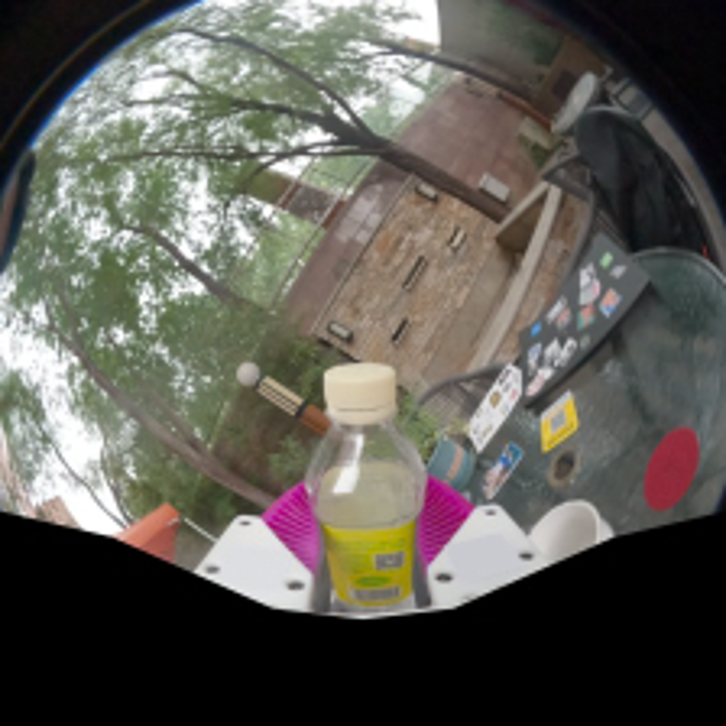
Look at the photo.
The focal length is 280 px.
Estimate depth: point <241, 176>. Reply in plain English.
3.21 m or so.
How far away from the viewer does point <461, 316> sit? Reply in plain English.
Approximately 3.43 m.
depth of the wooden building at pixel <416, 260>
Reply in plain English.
Roughly 3.46 m from the viewpoint.
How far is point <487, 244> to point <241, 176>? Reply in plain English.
Best guess: 3.68 m.
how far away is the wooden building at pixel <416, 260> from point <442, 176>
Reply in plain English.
It comes to 1.42 m.
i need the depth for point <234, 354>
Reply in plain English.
Roughly 3.07 m.
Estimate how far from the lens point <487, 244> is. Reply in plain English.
It's about 3.38 m away.
